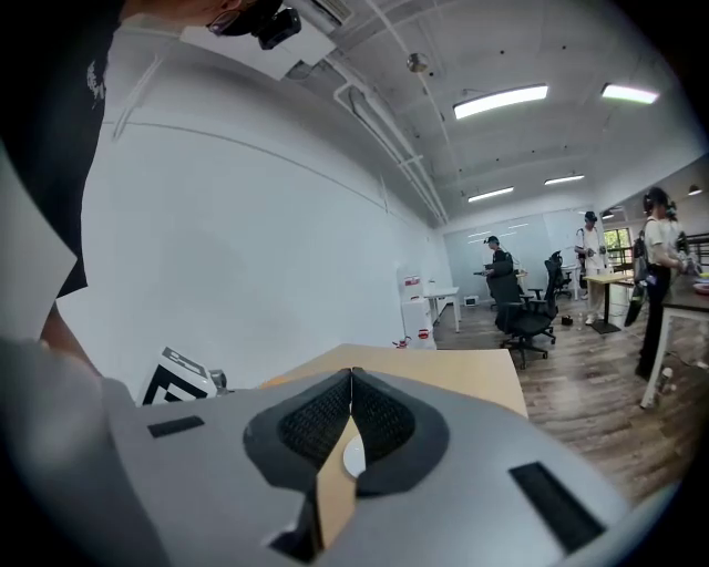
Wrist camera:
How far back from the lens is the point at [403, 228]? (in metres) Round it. It's roughly 2.53 m from the lens.
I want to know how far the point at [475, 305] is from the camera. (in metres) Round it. I'd say 4.16 m.
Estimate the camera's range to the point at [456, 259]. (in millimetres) Approximately 4465 mm.
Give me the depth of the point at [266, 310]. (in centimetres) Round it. The camera is 77 cm from the point at [266, 310].
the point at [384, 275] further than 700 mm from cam yes
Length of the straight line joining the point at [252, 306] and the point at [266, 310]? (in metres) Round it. I get 0.08 m.
